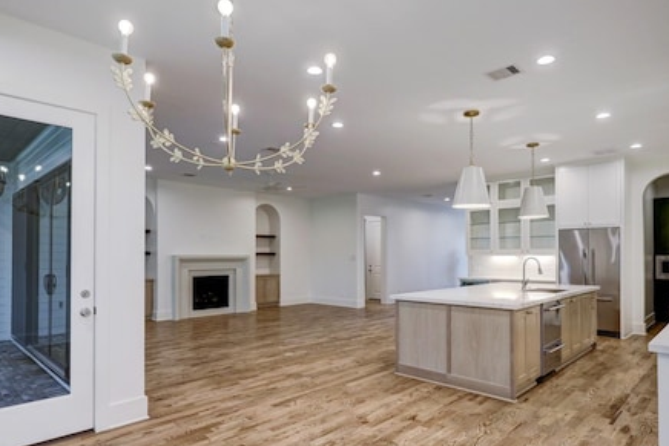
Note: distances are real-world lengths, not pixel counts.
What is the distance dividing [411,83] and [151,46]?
6.70 ft

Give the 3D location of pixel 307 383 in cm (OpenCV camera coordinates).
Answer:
(-26, 157, 405)

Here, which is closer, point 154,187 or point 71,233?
point 71,233

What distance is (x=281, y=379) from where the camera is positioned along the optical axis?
4.23 metres

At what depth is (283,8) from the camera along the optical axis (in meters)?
2.65

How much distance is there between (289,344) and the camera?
590 cm

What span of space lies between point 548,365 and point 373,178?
4.69m

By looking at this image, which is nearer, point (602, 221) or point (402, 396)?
point (402, 396)

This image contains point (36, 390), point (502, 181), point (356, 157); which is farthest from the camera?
point (502, 181)

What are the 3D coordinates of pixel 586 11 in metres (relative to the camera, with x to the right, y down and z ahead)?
(1.53, -1.27, 2.63)

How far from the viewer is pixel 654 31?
9.29 feet

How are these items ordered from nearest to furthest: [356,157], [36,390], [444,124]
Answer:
[36,390] → [444,124] → [356,157]

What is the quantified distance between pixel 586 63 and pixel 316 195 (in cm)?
738

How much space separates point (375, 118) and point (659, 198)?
6025mm

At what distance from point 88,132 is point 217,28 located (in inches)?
45.8

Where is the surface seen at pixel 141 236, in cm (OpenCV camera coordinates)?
(-145, 11, 327)

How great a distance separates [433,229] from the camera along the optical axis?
1187cm

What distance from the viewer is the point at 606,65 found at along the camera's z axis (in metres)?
3.34

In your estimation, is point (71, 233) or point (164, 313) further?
point (164, 313)

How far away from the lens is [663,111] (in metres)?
4.35

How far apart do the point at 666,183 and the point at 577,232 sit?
7.38ft

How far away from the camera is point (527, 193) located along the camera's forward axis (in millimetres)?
5137

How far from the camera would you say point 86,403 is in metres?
2.94
